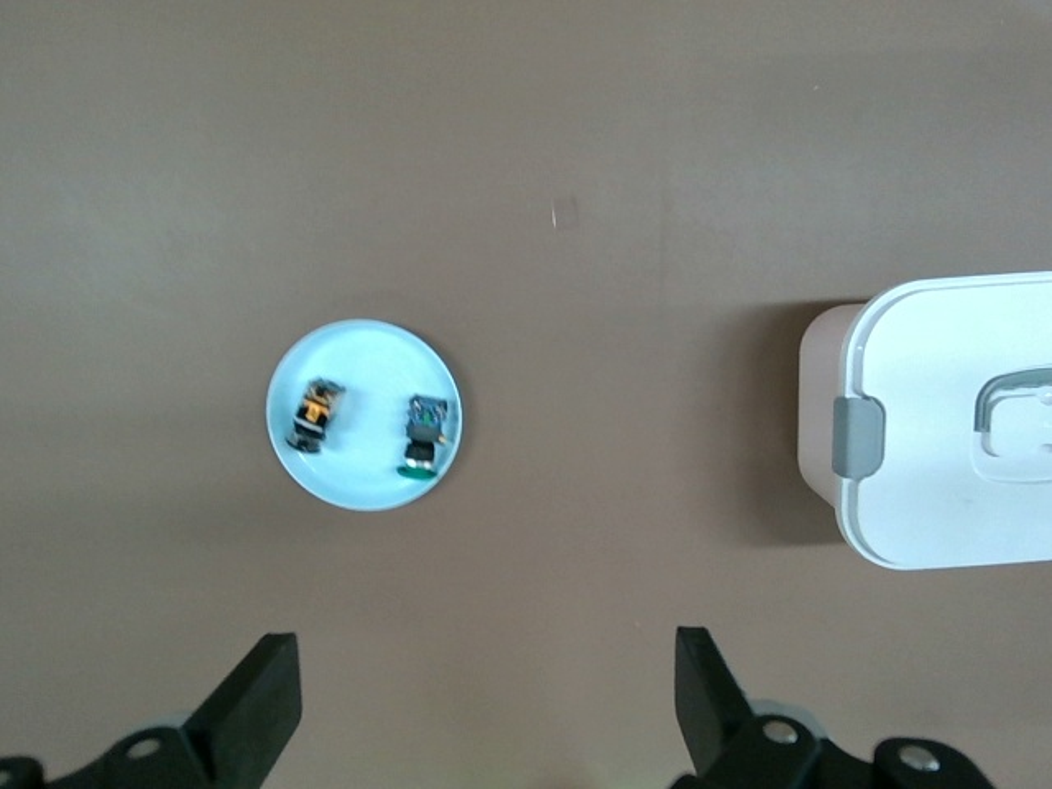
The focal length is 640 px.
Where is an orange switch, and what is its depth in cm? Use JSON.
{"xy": [316, 415], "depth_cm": 58.5}
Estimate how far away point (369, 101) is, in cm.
58.0
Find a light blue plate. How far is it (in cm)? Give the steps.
Location: (364, 349)
Edge pixels: (267, 415), (464, 415)
Apparent span = 464 - 267 = 197 px
Actual span ≈ 18.8 cm
Distance = focal length × actual span / apparent span = 640 × 18.8 / 197 = 61.1 cm
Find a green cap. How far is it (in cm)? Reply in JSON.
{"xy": [418, 472], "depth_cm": 61.0}
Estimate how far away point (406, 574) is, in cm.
65.7
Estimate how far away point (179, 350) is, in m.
0.61
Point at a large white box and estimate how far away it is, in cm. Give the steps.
Location: (944, 362)
Edge pixels: (925, 281), (925, 567)
Apparent span = 567 - 281 = 286 px
Actual span ≈ 23.1 cm
Distance = focal length × actual span / apparent span = 640 × 23.1 / 286 = 51.7 cm
